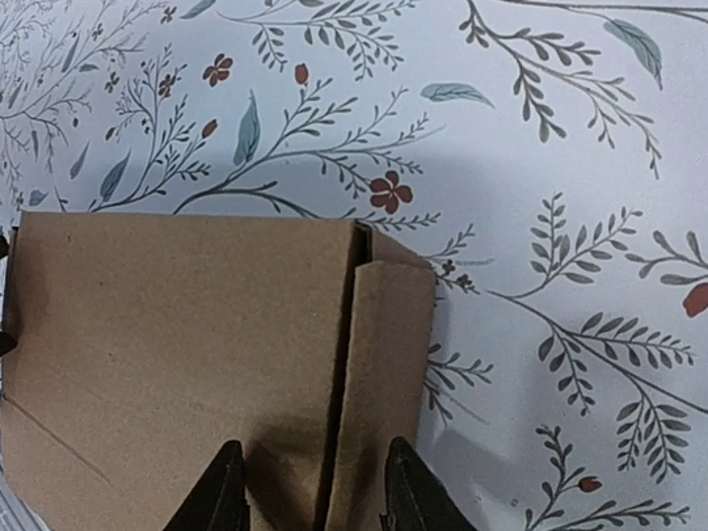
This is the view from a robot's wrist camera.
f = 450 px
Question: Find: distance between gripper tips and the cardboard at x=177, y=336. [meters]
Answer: 0.047 m.

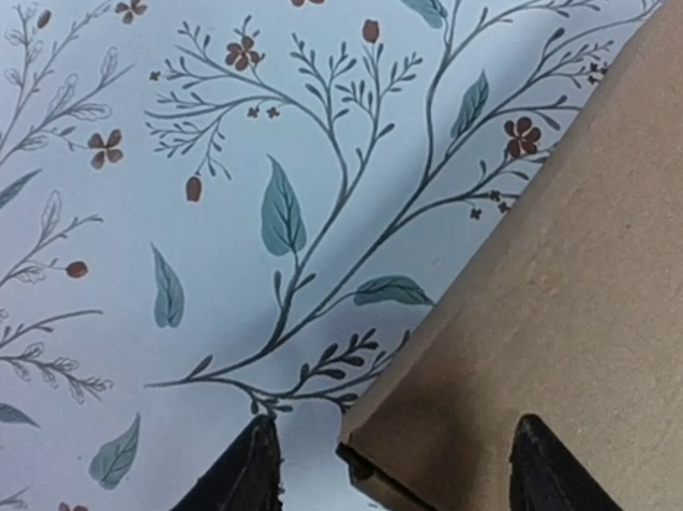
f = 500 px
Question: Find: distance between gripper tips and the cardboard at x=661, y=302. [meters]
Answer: 0.071 m.

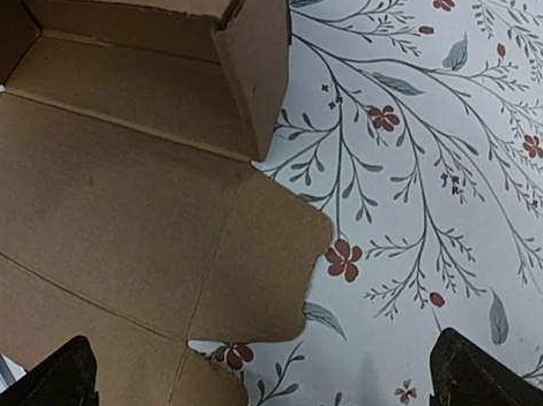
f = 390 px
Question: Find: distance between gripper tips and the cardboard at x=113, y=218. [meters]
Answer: 0.118 m.

